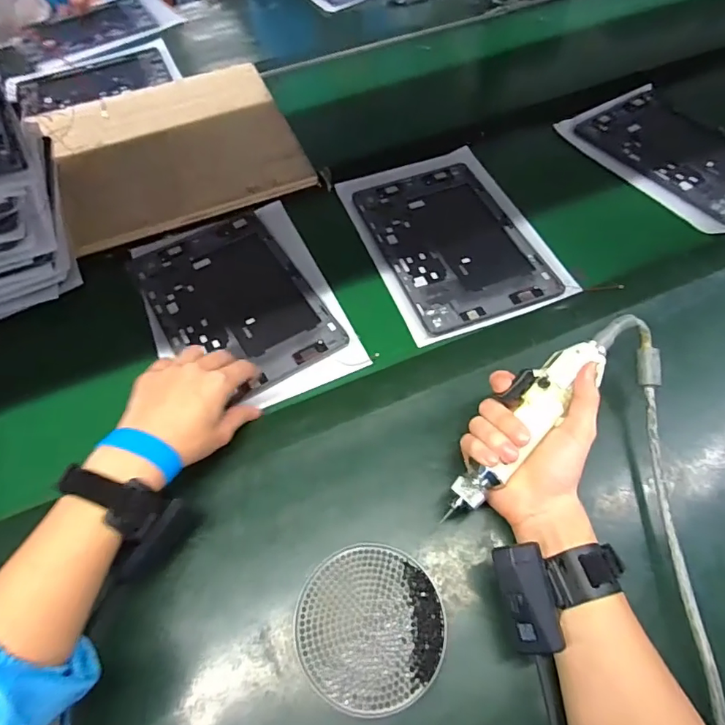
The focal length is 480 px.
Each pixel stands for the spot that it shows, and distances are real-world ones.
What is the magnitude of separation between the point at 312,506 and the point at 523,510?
17.5 cm

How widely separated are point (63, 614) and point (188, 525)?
0.112 m

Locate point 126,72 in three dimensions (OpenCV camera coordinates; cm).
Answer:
(-41.1, -50.6, 84.1)

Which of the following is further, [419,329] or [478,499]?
[419,329]

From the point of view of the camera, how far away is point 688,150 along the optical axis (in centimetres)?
65.1

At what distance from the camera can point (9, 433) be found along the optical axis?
50.4cm

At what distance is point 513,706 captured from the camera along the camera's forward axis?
0.350 meters

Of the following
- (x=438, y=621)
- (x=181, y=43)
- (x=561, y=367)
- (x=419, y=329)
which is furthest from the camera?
(x=181, y=43)

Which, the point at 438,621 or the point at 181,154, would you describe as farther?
the point at 181,154

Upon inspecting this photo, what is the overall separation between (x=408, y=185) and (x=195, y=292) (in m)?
0.311

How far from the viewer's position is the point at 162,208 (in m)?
0.681

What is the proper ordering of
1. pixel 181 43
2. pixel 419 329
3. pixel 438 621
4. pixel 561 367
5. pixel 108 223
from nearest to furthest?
pixel 438 621
pixel 561 367
pixel 419 329
pixel 108 223
pixel 181 43

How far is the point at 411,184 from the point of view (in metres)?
0.647

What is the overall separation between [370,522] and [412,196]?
0.425 meters

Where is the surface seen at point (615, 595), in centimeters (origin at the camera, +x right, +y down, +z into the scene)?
(18.3, 16.8, 34.9)

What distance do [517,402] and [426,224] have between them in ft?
0.971

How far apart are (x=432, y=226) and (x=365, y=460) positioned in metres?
0.325

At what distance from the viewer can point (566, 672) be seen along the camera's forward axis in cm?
33.8

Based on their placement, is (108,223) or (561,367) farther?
(108,223)

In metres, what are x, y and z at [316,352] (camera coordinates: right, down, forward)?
(-0.049, -0.010, 0.513)

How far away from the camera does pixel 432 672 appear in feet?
1.162

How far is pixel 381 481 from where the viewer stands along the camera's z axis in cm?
42.9

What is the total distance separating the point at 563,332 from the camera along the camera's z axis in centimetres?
49.5
